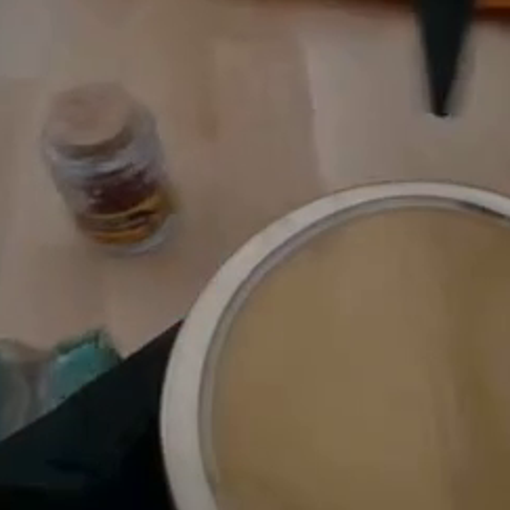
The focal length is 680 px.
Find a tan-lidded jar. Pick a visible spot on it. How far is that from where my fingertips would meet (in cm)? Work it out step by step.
Where the fingertips would meet: at (418, 347), depth ~ 11.0 cm
Tan-lidded jar: at (101, 139), depth ~ 22.5 cm
Forward = object depth - fingertip depth = 22.5 - 11.0 = 11.5 cm
Right of the fingertips ~ -9.4 cm
Down from the fingertips ~ -4.9 cm
Distance = sqrt(forward**2 + right**2 + down**2) = sqrt(11.5**2 + (-9.4)**2 + (-4.9)**2) = 15.6 cm
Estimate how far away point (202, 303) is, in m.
0.081
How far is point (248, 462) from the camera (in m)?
0.071
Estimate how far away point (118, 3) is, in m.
0.357
